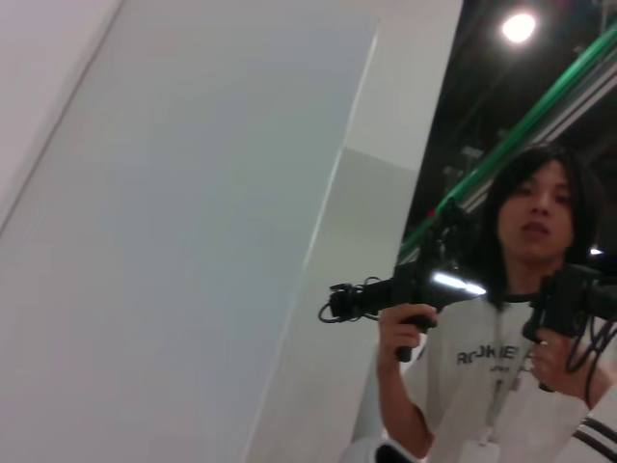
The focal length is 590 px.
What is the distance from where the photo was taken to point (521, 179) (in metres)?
1.109

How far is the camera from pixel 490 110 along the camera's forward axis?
404.1 centimetres

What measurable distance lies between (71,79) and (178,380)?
41.6 cm

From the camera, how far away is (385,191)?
1.880 meters

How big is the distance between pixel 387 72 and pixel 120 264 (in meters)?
1.532

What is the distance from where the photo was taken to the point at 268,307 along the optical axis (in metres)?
0.734

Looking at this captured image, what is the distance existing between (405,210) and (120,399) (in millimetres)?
1332

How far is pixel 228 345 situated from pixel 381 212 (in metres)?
1.208

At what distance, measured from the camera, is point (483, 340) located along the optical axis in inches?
42.52

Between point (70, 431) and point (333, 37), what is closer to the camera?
point (70, 431)

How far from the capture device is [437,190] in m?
4.833

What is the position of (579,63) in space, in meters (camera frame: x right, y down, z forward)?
(1.296, -0.799, 2.768)

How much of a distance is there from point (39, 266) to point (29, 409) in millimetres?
164

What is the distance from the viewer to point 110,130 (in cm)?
77.8

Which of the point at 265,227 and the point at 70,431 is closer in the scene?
the point at 70,431

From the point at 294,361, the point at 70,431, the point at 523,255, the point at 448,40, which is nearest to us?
the point at 70,431

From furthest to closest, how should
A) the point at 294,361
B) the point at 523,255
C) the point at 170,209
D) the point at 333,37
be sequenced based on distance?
the point at 294,361, the point at 523,255, the point at 333,37, the point at 170,209

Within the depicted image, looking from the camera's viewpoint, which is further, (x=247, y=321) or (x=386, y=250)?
(x=386, y=250)

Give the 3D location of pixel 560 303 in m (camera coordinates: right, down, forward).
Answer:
(0.365, 0.098, 0.836)

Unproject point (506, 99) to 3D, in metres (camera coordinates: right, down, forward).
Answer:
(1.341, -0.883, 3.883)

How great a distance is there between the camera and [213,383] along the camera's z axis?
2.286 feet

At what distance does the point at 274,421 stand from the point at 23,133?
3.722ft

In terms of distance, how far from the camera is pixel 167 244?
73.8 centimetres
